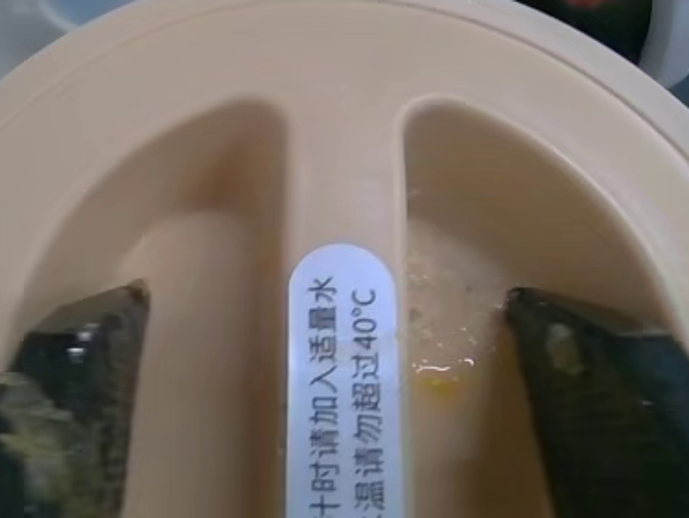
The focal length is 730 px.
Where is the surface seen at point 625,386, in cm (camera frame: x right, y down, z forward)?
(3.0, 1.4, 8.1)

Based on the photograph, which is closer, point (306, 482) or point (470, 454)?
point (306, 482)

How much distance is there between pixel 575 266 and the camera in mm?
111

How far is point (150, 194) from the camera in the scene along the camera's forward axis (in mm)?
109

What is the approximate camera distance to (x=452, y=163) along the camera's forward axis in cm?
11.4

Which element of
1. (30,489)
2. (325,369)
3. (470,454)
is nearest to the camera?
(30,489)

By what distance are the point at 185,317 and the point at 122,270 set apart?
1.3 centimetres

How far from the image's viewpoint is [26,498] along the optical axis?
59mm

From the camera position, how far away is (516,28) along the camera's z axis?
119 mm

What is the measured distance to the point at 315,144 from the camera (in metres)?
0.099

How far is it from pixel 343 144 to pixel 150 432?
0.049m

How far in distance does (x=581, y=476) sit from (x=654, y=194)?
43mm

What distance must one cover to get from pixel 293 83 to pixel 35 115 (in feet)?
0.124

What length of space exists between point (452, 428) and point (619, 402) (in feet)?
0.096

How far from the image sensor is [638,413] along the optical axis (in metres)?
0.078

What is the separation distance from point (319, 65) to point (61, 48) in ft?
0.130

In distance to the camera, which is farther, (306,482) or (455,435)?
(455,435)

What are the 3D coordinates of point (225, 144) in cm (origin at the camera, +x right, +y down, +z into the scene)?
(-1.8, -1.7, 10.8)

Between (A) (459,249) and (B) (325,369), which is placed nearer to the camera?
(B) (325,369)

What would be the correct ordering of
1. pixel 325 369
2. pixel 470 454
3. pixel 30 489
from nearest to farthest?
pixel 30 489 → pixel 325 369 → pixel 470 454

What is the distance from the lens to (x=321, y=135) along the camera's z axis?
10.0 cm

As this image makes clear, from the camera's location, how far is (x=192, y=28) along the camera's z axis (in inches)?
4.34

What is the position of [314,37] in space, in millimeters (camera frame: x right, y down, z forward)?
(-5, -33, 110)
